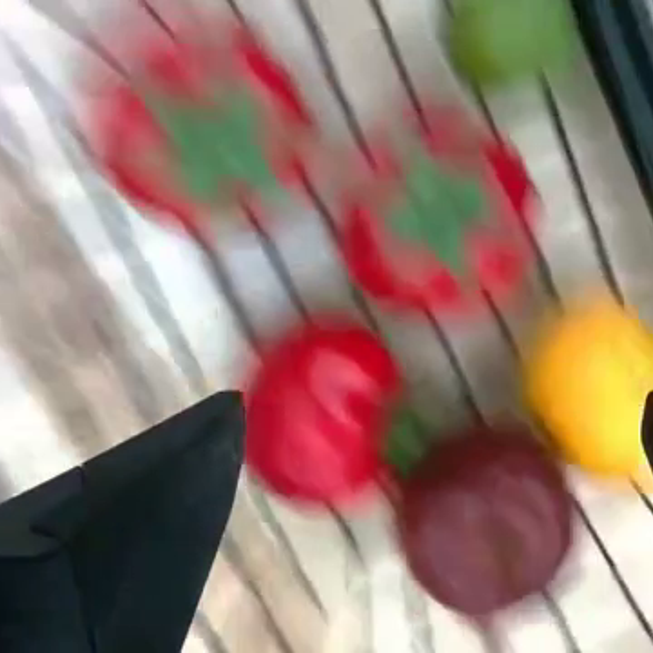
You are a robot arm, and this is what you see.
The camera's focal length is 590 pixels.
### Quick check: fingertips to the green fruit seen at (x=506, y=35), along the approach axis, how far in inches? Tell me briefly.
Something like 4.6 in.

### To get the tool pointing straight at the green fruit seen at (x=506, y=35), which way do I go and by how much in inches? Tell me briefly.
Move 0.9 in right and 3.0 in up.

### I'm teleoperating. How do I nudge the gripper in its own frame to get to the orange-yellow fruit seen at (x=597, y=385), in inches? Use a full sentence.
It's 2.3 in right, 1.5 in down and 3.6 in forward in the gripper's frame.

